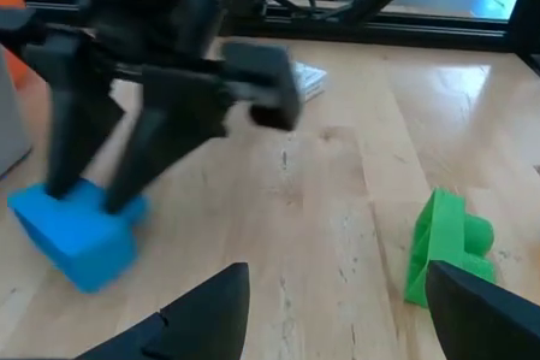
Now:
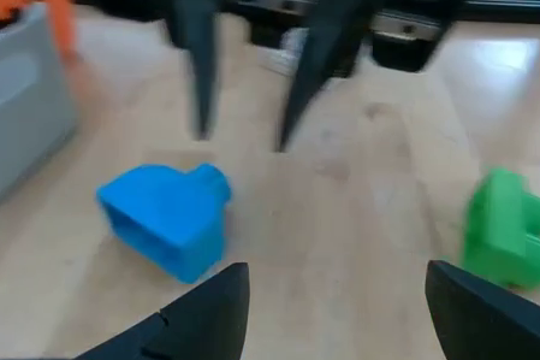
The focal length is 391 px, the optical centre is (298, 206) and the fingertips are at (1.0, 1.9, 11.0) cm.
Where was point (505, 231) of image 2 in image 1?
[444, 251]
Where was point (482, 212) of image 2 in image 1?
[427, 233]
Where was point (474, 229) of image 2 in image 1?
[420, 249]
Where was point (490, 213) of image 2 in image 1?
[431, 234]
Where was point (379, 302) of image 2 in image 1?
[328, 323]
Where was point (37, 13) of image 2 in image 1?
out of view
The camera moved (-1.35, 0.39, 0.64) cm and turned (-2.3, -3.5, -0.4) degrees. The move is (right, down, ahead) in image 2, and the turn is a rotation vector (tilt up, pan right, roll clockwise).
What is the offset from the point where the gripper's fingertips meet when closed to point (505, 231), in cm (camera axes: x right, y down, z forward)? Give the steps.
Match in image 1: (444, 251)
Lens distortion: small
With the camera's turn undone = (444, 251) rotated by (2.3, 3.5, 0.4) degrees = (471, 237)
Parallax in x = 471 - 505 = -34 px
Pixels from centre = 471 - 298 = 173 px
Depth = (focal length * move right - pixels from centre * move ahead) / parallax = (391 * (-1.35) - 173 * 0.64) / (-34) = (-527.85 - 110.72) / (-34) = -638.57 / (-34) = 18.8 cm
Right of the camera = (x - centre x) * depth / focal length = (505 - 298) * 18.8 / 391 = 10.0 cm
Down from the camera = (y - centre y) * depth / focal length = (231 - 206) * 18.8 / 391 = 1.2 cm
Offset = (right, down, depth) - fingertips = (10.0, 1.2, 18.8) - (1.0, 1.9, 11.0) = (9.0, -0.7, 7.8) cm
Is that point where the fingertips would close? no
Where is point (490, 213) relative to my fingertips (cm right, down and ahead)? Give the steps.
Match in image 1: (431, 234)
Lens distortion: small
With the camera's turn undone = (431, 234) rotated by (2.3, 3.5, 0.4) degrees = (458, 220)
Parallax in x = 458 - 490 = -32 px
Pixels from centre = 458 - 298 = 160 px
Depth = (focal length * move right - pixels from centre * move ahead) / parallax = (391 * (-1.35) - 160 * 0.64) / (-32) = (-527.85 - 102.4) / (-32) = -630.25 / (-32) = 19.7 cm
Right of the camera = (x - centre x) * depth / focal length = (490 - 298) * 19.7 / 391 = 9.7 cm
Down from the camera = (y - centre y) * depth / focal length = (213 - 206) * 19.7 / 391 = 0.4 cm
Offset = (right, down, depth) - fingertips = (9.7, 0.4, 19.7) - (1.0, 1.9, 11.0) = (8.7, -1.5, 8.7) cm
Is that point where the fingertips would close? no
